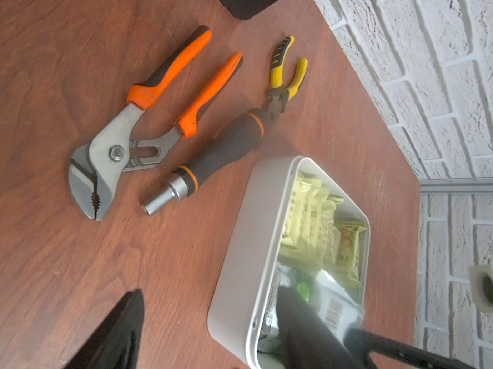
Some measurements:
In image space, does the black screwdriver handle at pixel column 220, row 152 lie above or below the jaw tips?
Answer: above
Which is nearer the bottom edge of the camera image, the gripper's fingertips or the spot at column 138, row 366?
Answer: the spot at column 138, row 366
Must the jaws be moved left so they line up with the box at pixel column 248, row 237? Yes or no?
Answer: no
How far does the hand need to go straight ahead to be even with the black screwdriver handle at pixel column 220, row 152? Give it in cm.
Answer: ~13.3 cm
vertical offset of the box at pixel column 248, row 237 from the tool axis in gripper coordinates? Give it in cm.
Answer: down: 8.1 cm
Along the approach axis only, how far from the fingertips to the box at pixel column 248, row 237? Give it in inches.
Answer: ~4.5 in
